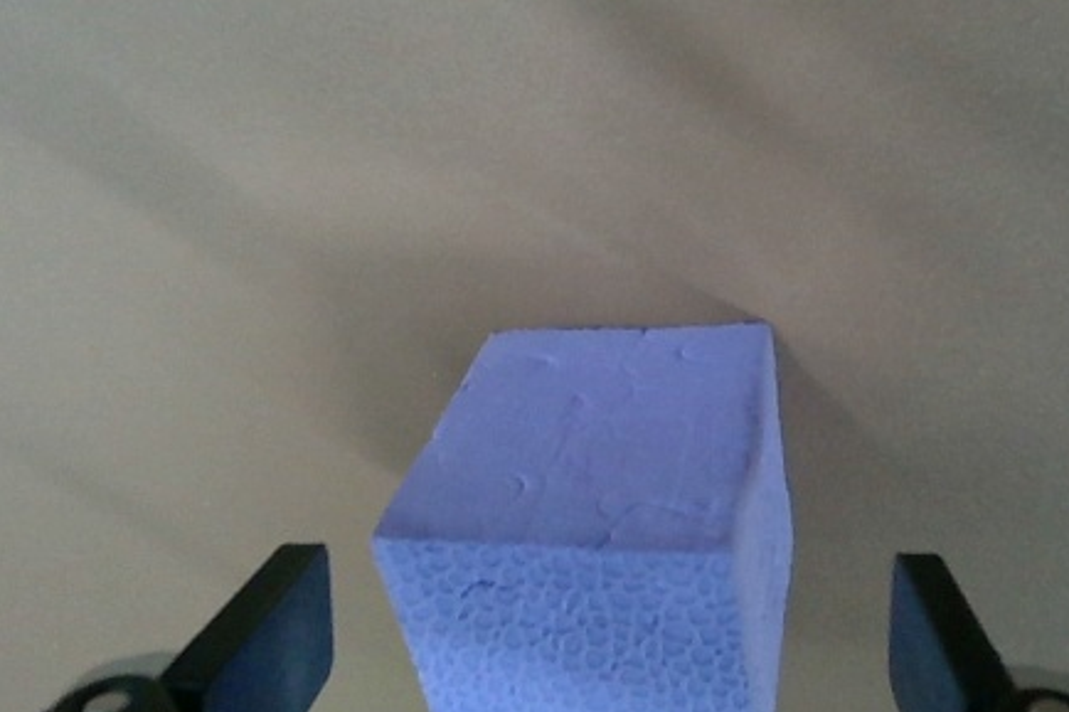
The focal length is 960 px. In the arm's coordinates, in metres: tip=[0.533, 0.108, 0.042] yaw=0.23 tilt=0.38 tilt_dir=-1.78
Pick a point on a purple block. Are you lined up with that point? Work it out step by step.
Purple block: at (584, 535)
Spot straight below the gripper: (612, 600)
Offset right in the image: about -0.001 m
Offset up in the image: about 0.022 m
Image right, in the arm's axes = (cos(yaw), sin(yaw)) = (cos(0.23), sin(0.23)) = (0.974, 0.228)
Image up, in the arm's axes = (-sin(yaw), cos(yaw)) = (-0.228, 0.974)
Move = offset right * image right + offset up * image up = -0.001 * (0.974, 0.228) + 0.022 * (-0.228, 0.974) = (-0.006, 0.021) m
Target = tip + move = (0.533, 0.108) + (-0.006, 0.021) = (0.527, 0.129) m
Distance to move = sqrt((-0.006)^2 + 0.021^2) = 0.022 m
Lined up (within 0.02 m)? 0.022 >= 0.02, so no
